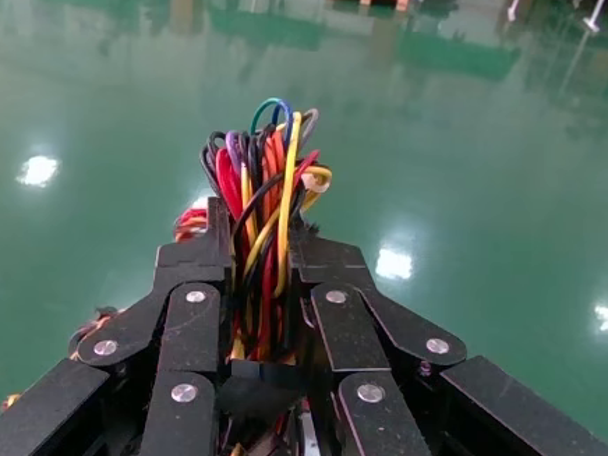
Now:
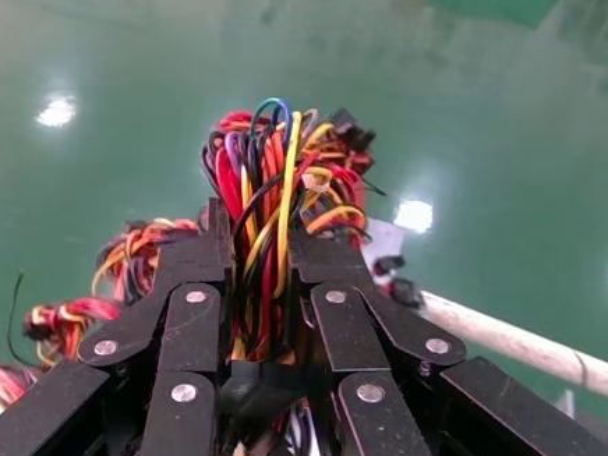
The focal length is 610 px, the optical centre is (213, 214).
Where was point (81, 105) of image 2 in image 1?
[62, 170]
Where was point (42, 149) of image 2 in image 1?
[22, 219]
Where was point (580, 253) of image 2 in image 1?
[552, 301]
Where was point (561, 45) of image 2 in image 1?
[524, 97]
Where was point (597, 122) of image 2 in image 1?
[562, 171]
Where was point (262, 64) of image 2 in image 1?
[239, 124]
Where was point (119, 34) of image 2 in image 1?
[98, 98]
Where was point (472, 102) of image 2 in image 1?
[442, 155]
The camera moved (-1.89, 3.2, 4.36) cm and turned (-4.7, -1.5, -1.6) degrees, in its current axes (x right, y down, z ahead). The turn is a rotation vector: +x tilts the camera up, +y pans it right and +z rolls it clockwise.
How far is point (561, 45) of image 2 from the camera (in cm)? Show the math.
Match in image 1: (524, 97)
Lens distortion: small
With the camera's turn undone = (524, 97) rotated by (4.7, 1.5, 1.6) degrees = (555, 51)
Disparity in x = 555 - 561 = -6 px, too small to triangulate
Depth by eye ≈ 378.7 cm
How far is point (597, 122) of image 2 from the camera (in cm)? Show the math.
Match in image 1: (562, 171)
Lens distortion: small
With the camera's turn undone = (562, 171) rotated by (4.7, 1.5, 1.6) degrees = (588, 130)
Disparity in x = 588 - 597 = -9 px, too small to triangulate
Depth by eye ≈ 300.3 cm
